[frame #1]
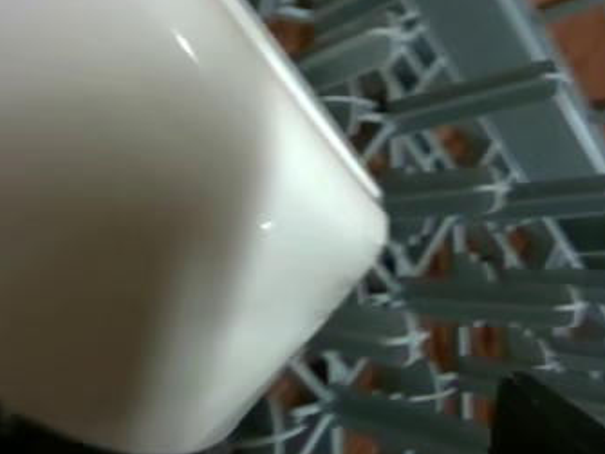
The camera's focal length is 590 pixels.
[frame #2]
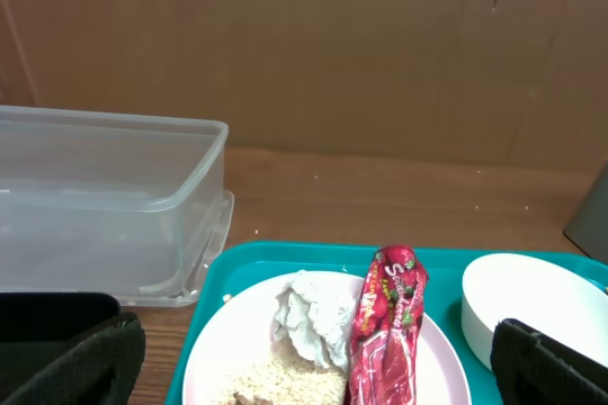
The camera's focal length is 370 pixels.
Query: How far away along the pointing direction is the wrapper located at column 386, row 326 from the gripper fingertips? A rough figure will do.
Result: 12 cm
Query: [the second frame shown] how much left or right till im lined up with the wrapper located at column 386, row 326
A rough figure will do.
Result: 5 cm right
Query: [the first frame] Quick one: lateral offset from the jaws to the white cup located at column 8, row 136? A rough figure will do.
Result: 3 cm left
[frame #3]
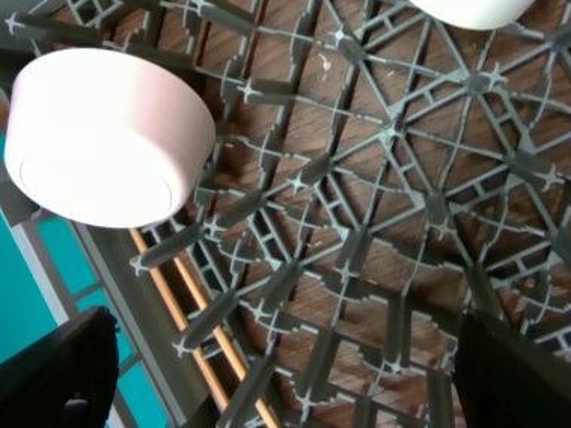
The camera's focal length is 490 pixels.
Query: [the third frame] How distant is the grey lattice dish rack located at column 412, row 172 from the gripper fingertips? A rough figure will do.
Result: 23 cm
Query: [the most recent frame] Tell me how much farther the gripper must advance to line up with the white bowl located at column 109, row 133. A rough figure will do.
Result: 15 cm
